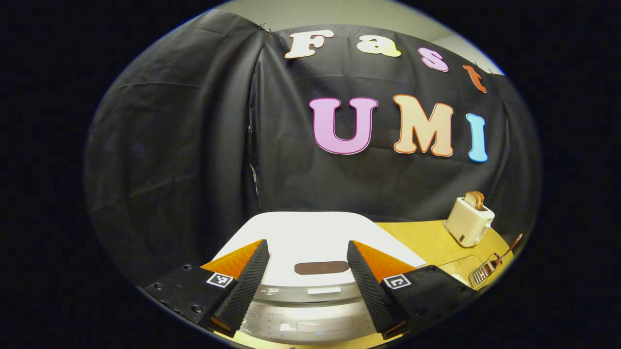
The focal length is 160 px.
As for the surface at [206, 206] and the surface at [263, 208], the farther away is the surface at [263, 208].
As for the surface at [415, 212] and the surface at [191, 250], the farther away is the surface at [415, 212].
As for the surface at [317, 191] and the surface at [195, 230], the farther away is the surface at [317, 191].
The surface at [257, 203] has a depth from the camera of 717 mm.
The straight-line distance between the surface at [195, 230] and the surface at [257, 203] is 342 mm.
